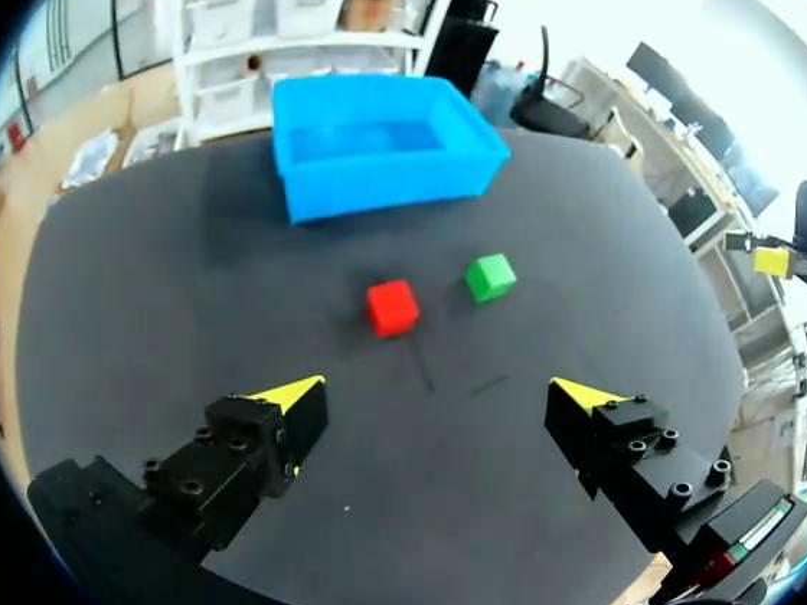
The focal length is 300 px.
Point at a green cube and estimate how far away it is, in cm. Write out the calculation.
Pixel: (489, 277)
Edge pixels: (470, 286), (511, 267)
Span in pixels = √((511 − 470)² + (286 − 267)²) = 45 px
Actual span ≈ 4.1 cm
Depth = focal length × actual span ÷ span in pixels = 300 × 4.1 ÷ 45 = 27.3 cm
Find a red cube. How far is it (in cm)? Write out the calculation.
Pixel: (392, 307)
Edge pixels: (369, 316), (414, 301)
Span in pixels = √((414 − 369)² + (316 − 301)²) = 47 px
Actual span ≈ 3.5 cm
Depth = focal length × actual span ÷ span in pixels = 300 × 3.5 ÷ 47 = 22.3 cm
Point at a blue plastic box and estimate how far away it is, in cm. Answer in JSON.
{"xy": [360, 141], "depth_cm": 34.0}
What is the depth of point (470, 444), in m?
0.21
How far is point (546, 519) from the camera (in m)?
0.18
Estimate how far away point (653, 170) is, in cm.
227.9
